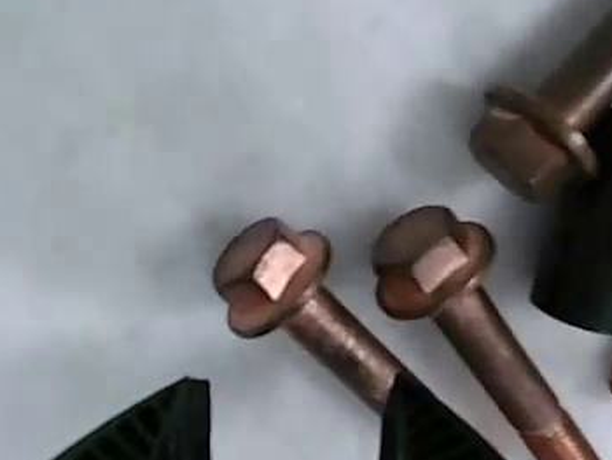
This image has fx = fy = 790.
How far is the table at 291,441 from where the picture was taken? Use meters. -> 0.145 m
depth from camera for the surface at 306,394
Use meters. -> 0.143 m
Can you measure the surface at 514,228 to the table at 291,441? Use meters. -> 0.056 m
